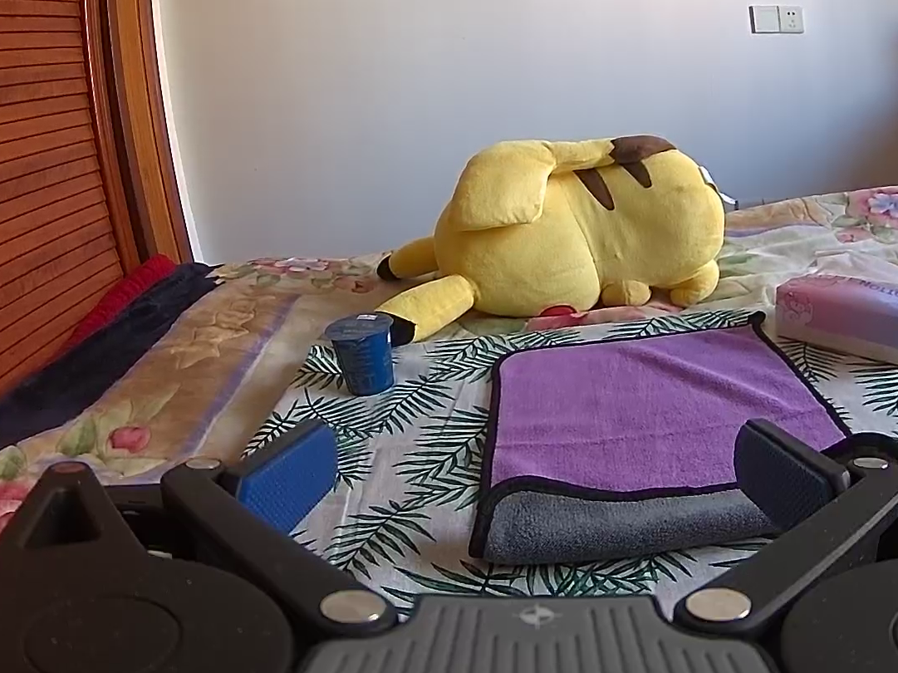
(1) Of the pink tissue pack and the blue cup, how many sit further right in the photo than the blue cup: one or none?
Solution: One.
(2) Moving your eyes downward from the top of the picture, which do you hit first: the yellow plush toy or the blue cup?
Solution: The yellow plush toy.
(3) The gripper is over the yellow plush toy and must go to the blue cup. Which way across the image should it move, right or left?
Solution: Left.
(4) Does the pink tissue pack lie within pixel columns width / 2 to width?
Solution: Yes.
